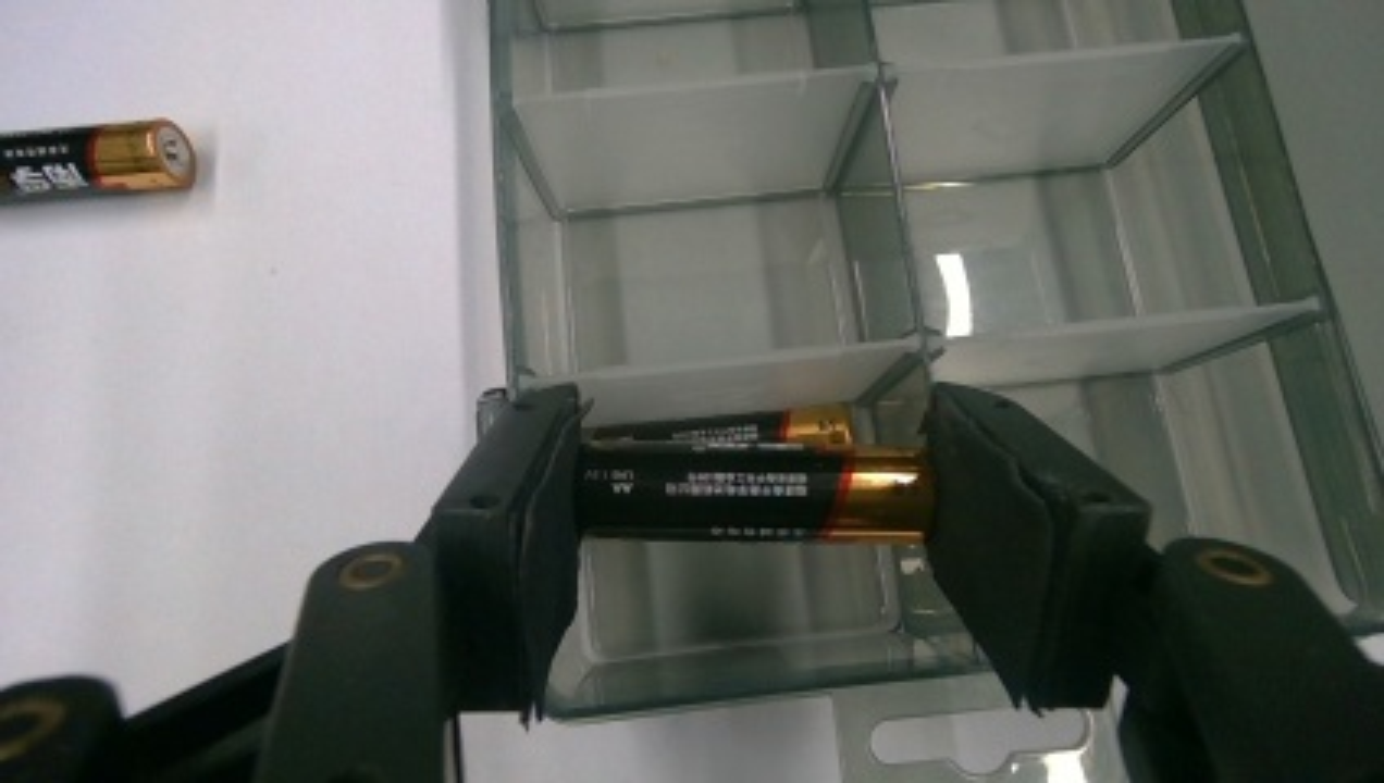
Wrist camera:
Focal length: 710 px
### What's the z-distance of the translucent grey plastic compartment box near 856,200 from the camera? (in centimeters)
14.7 cm

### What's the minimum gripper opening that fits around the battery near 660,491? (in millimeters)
11 mm

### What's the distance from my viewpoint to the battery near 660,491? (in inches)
3.3 in

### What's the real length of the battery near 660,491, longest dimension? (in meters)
0.042 m

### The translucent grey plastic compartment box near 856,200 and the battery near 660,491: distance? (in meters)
0.090 m

